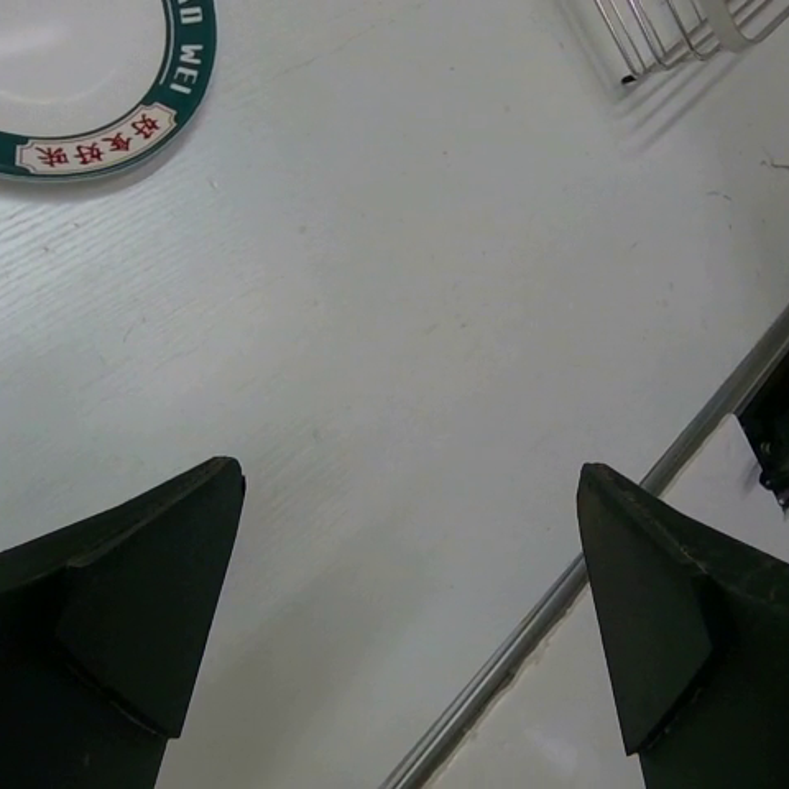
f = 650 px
Distance between end-effector fingertips and the plate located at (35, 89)?
A. 42.9 cm
B. 29.6 cm
=> B
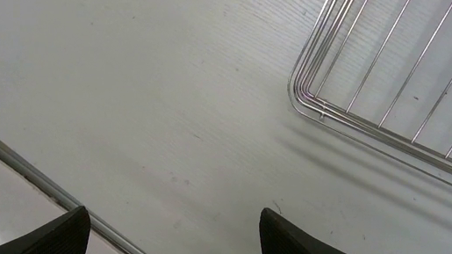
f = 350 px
Distance between end-effector fingertips and the dish rack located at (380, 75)?
A. 26.8 cm
B. 18.6 cm
=> A
